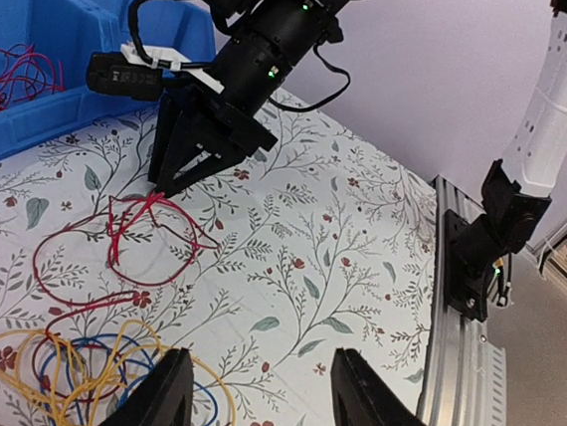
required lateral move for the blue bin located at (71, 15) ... left
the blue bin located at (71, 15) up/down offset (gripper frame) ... up by 13 cm
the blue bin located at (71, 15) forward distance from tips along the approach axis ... 27 cm
